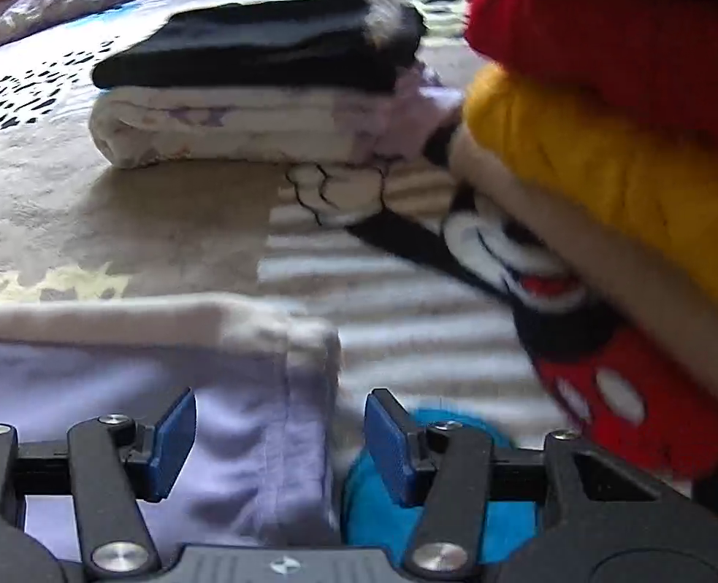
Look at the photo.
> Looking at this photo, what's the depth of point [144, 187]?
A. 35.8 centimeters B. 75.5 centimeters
A
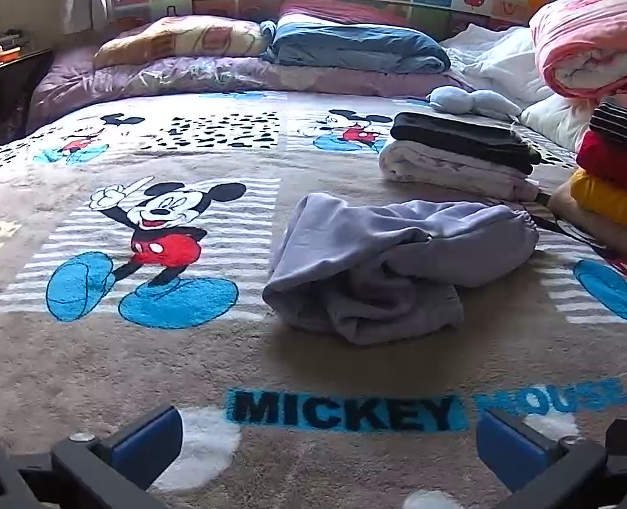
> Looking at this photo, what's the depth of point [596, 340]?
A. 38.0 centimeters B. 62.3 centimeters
A
